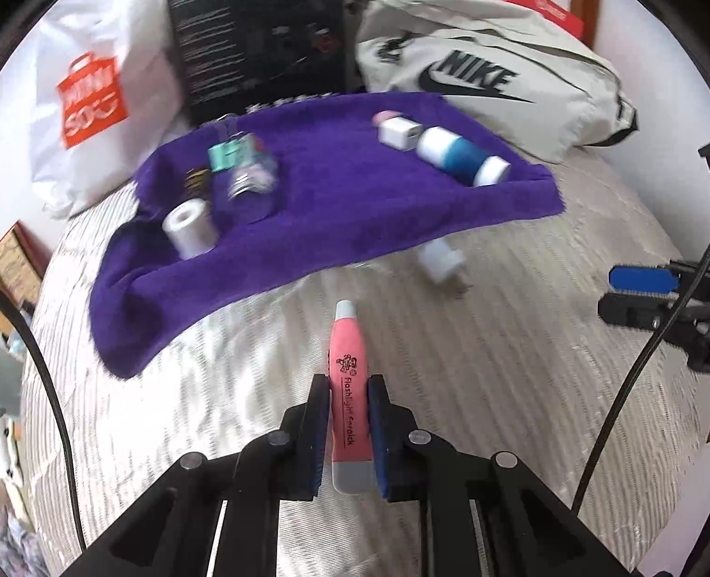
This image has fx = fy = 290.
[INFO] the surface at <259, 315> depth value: 0.16 m
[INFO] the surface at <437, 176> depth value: 0.23 m
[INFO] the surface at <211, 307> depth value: 0.16 m
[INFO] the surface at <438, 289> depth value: 0.17 m
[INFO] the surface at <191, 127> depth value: 0.29 m
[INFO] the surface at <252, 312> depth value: 0.16 m
